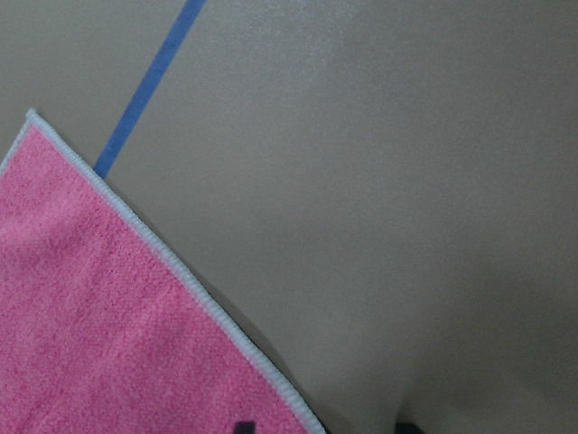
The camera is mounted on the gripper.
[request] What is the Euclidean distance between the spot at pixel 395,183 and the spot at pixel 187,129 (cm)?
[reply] about 9.9 cm
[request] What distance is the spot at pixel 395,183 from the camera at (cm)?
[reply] about 15.6 cm
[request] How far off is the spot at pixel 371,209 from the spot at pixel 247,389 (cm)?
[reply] about 8.8 cm
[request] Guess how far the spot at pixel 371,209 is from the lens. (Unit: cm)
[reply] about 15.8 cm
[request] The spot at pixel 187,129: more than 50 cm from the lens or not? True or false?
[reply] false
